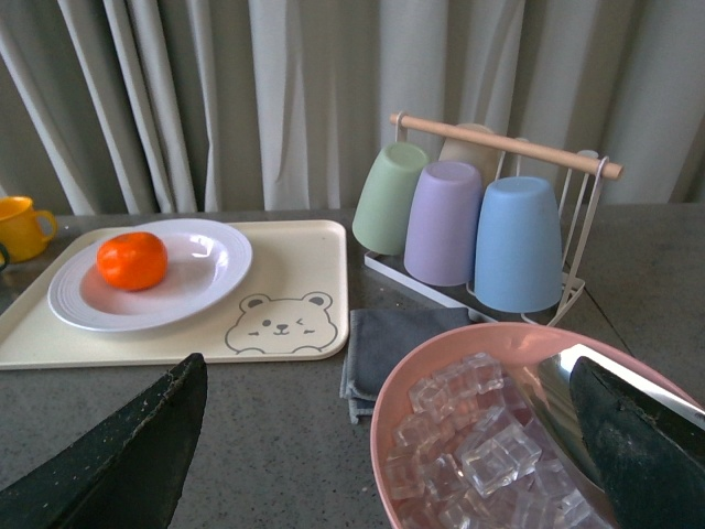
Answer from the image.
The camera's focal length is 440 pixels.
lateral correction for the cup rack seen at (485, 220): Right
the cup rack seen at (485, 220) forward separation from the fingertips along the gripper's axis: 27.6 cm
